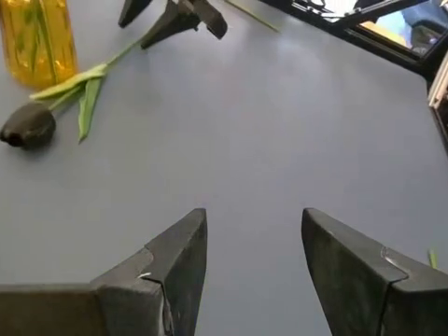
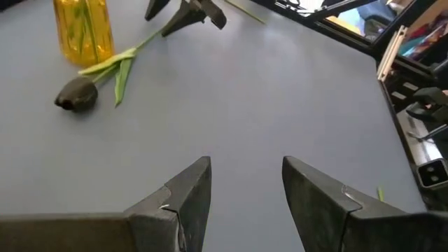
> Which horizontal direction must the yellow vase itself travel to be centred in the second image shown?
right
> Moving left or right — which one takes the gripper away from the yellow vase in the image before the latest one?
right
